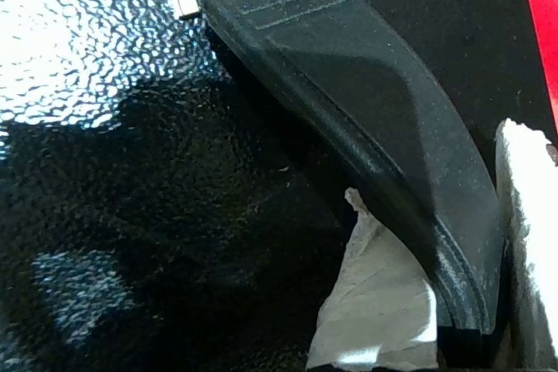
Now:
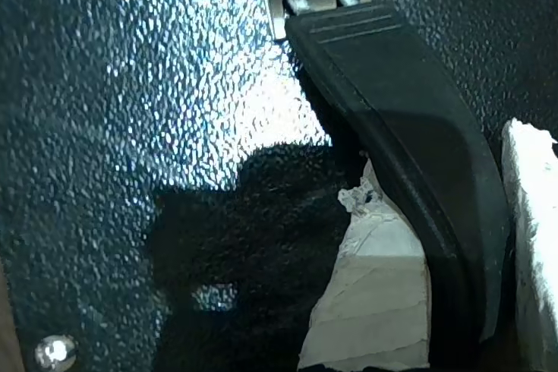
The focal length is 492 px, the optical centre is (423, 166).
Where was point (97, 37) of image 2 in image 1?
out of view
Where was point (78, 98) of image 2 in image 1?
out of view
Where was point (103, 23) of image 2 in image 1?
out of view
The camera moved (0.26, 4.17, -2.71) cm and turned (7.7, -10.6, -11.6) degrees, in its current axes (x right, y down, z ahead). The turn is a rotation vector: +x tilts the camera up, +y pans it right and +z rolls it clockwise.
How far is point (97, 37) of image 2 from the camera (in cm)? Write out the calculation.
Match in image 1: out of view, so can't triangulate
Estimated depth ≈ 11.2 cm
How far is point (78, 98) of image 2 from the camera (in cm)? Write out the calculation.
Match in image 1: out of view, so can't triangulate
Estimated depth ≈ 11.1 cm
